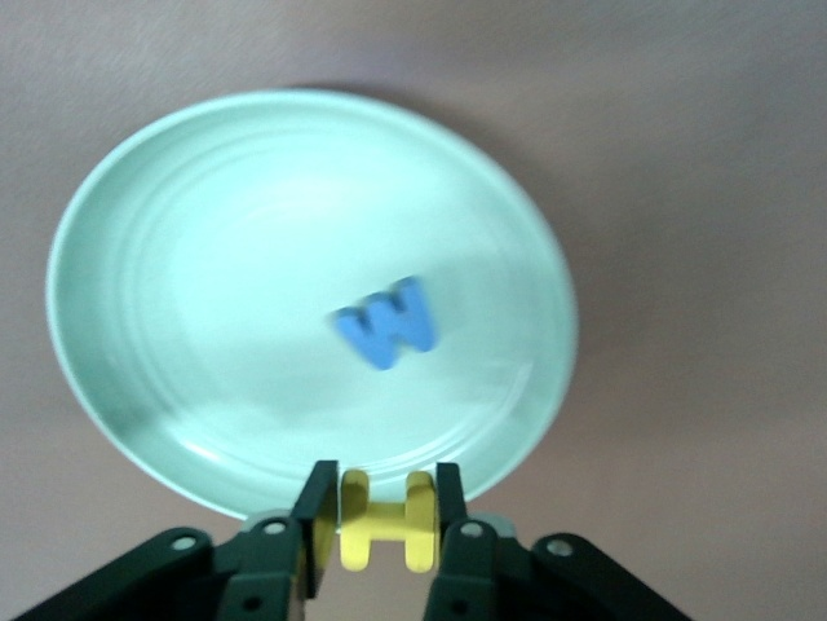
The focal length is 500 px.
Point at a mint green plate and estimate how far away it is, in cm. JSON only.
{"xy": [251, 216], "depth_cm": 19.0}
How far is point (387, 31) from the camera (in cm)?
16.5
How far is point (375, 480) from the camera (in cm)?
24.8
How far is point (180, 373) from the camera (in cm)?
22.2
